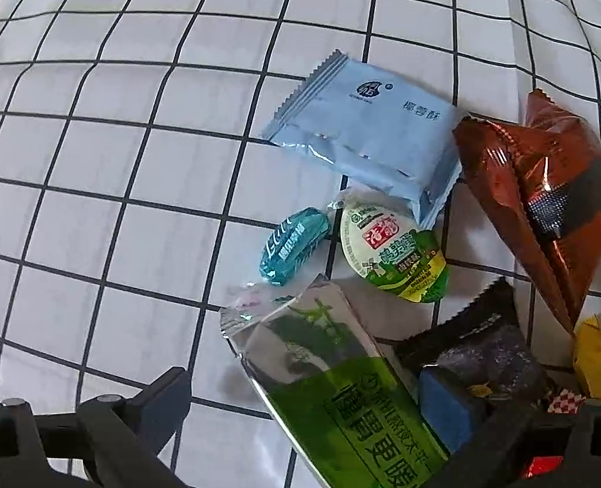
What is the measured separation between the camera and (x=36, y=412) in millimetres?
161

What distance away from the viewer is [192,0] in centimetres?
21.8

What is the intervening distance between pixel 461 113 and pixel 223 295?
12.8 cm

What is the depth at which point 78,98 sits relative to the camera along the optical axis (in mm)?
200

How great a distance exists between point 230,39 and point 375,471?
8.28 inches

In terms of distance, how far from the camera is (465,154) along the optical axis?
14.7 cm

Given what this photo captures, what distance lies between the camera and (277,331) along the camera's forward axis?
0.505 ft

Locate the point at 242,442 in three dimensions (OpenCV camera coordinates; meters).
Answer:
(-0.023, 0.079, 0.161)

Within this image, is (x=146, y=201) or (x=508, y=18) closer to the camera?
(x=146, y=201)

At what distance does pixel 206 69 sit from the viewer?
0.20 metres

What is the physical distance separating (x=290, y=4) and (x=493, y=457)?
0.23 m

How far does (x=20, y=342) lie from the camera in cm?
16.9

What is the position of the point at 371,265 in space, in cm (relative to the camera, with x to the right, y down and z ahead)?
(2.7, 0.8, 16.6)

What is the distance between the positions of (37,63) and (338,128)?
0.18 meters

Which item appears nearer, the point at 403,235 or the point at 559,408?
the point at 559,408

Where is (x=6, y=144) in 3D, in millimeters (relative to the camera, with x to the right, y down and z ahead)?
(-159, -56, 194)

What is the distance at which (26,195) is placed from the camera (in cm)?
18.7

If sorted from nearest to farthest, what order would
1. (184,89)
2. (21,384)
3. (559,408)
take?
(559,408) → (21,384) → (184,89)

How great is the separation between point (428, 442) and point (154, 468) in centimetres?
10.9

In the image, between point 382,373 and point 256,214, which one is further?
point 256,214

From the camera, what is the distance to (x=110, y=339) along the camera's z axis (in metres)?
0.17

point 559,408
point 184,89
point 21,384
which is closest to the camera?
point 559,408

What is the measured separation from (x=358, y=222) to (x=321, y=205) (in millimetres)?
22
